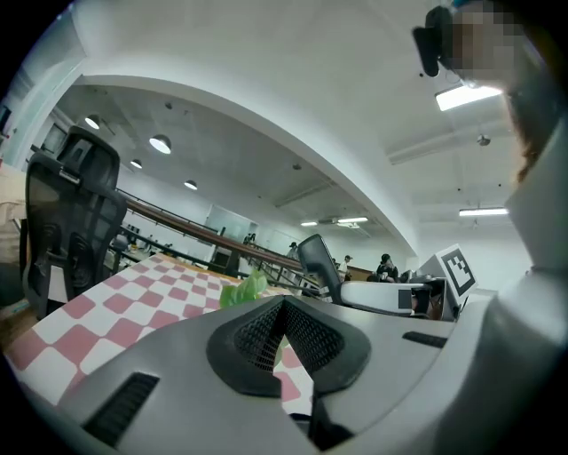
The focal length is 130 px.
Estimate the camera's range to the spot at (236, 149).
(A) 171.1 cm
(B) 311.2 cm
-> (B) 311.2 cm
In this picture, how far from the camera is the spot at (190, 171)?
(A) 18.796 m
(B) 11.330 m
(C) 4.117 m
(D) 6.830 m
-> (C) 4.117 m
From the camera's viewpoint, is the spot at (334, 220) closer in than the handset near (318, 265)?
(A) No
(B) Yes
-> (A) No
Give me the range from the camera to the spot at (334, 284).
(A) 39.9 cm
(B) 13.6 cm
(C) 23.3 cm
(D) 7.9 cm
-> (B) 13.6 cm
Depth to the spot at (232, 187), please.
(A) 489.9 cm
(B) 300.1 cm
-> (A) 489.9 cm
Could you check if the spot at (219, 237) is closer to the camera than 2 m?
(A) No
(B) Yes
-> (B) Yes
